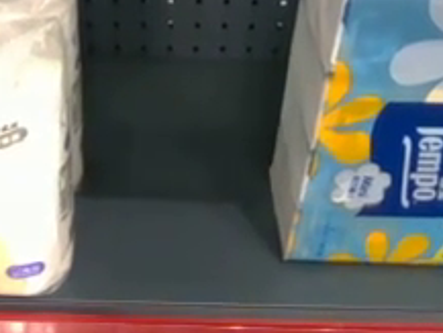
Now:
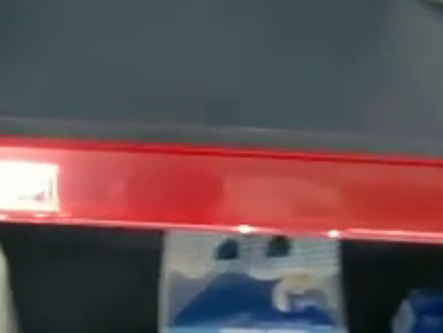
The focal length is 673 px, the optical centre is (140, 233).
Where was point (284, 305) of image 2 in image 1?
out of view
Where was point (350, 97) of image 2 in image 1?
out of view
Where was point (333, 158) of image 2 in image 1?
out of view
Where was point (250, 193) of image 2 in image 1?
out of view
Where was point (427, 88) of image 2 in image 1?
out of view
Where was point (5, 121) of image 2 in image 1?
out of view
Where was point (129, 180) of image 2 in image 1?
out of view
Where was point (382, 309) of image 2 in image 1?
out of view
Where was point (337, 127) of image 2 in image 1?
out of view
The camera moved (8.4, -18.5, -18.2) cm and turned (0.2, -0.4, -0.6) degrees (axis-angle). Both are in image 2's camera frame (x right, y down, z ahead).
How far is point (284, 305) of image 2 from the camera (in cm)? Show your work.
Same point in image 1: out of view, so can't triangulate
Estimated depth ≈ 51.2 cm
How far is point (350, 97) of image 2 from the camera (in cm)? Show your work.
Same point in image 1: out of view, so can't triangulate
Estimated depth ≈ 32.7 cm
